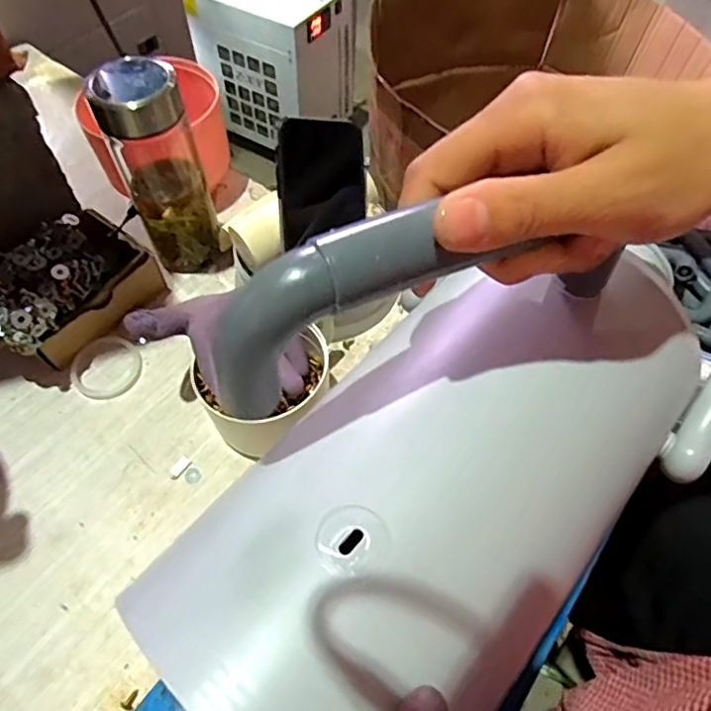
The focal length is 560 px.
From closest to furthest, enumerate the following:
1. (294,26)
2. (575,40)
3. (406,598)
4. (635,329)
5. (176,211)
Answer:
(406,598) → (635,329) → (176,211) → (575,40) → (294,26)

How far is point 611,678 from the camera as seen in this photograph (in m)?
0.600

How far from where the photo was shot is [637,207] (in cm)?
18.6

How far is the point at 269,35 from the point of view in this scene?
4.609ft

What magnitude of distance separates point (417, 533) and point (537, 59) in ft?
4.452

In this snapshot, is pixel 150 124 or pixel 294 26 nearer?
pixel 150 124

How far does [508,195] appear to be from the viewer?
17.9cm

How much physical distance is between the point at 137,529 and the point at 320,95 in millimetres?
1432

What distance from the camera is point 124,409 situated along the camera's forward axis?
509mm

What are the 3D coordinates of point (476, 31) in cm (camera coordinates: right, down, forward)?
(26.7, -71.5, 123.5)

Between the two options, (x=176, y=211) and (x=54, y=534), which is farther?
(x=176, y=211)

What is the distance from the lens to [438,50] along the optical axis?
126.5 centimetres

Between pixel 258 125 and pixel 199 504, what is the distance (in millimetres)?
1443

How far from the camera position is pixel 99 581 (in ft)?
1.397

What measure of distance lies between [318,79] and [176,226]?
3.870ft

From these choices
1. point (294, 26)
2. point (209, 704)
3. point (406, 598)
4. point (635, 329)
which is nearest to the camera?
point (209, 704)

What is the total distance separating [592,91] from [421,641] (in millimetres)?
198

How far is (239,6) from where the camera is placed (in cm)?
139.2

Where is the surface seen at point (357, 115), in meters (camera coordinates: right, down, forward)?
(0.008, -0.801, 1.869)

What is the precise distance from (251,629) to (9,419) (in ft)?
1.345

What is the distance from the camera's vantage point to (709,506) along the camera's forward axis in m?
0.543

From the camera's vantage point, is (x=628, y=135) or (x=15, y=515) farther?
(x=15, y=515)

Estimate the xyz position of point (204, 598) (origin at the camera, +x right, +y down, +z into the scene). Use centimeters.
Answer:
(-5.3, 8.6, 19.8)
